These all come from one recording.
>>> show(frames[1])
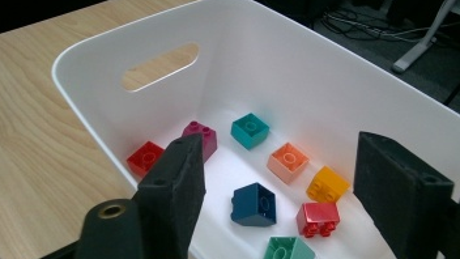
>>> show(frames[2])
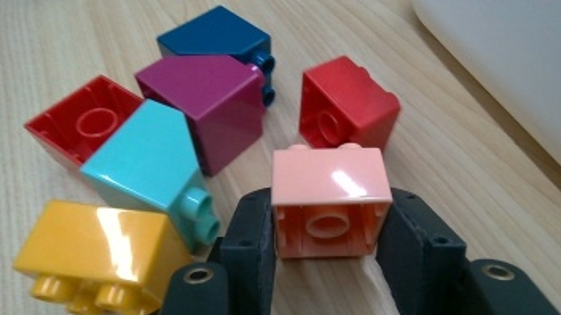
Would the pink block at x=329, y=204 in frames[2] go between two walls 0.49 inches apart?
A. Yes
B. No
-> B
